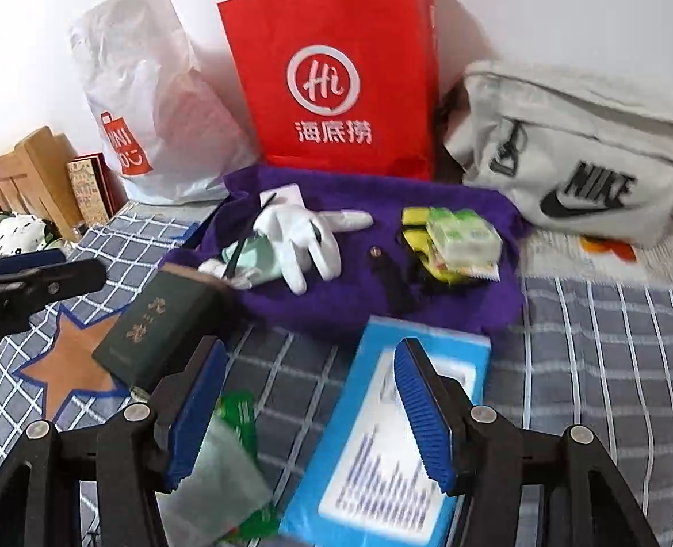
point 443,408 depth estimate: 8.1 cm.
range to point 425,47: 30.6 cm.
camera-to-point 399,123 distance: 36.4 cm.
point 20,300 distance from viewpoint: 9.9 cm.
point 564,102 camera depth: 28.1 cm.
